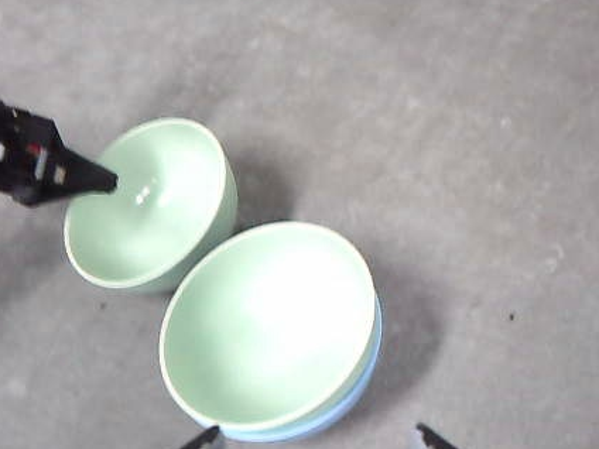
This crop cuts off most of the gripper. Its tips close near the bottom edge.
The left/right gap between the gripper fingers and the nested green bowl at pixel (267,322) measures 0.03 metres left.
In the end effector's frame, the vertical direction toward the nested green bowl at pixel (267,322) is down.
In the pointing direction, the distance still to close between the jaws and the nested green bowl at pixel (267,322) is 0.28 metres.
